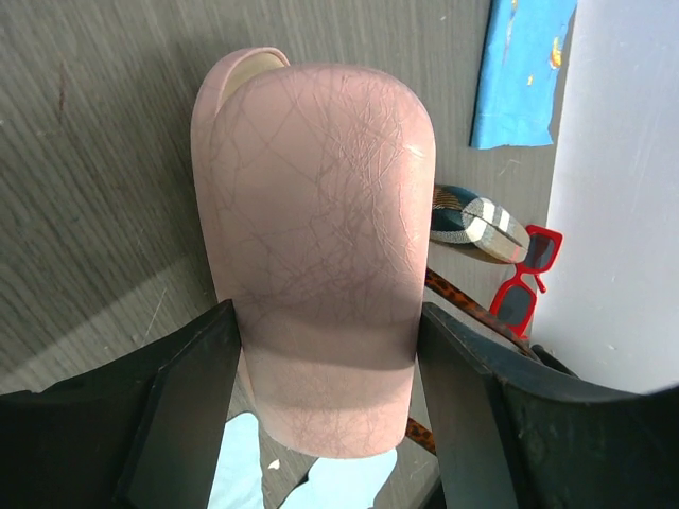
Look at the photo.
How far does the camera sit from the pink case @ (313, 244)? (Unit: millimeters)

Approximately 117 millimeters.

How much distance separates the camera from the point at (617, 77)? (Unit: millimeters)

The camera is 480 millimeters from the point at (617, 77).

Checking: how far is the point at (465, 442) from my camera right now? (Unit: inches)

It's roughly 3.7 inches from the lens.

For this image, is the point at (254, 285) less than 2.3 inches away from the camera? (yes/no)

no

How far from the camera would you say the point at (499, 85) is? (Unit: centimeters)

It's roughly 33.2 centimeters from the lens.

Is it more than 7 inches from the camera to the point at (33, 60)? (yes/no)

no

